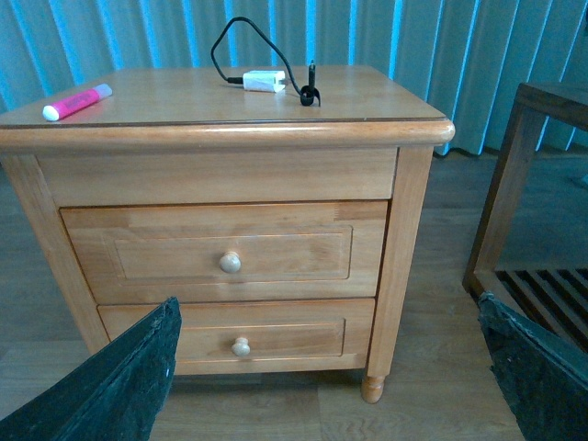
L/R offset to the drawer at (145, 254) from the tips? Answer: Approximately 19.0 centimeters left.
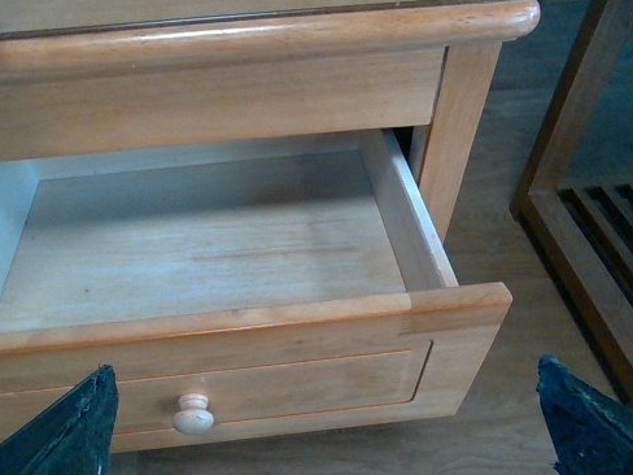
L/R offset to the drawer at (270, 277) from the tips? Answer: Approximately 1.4 centimeters left.
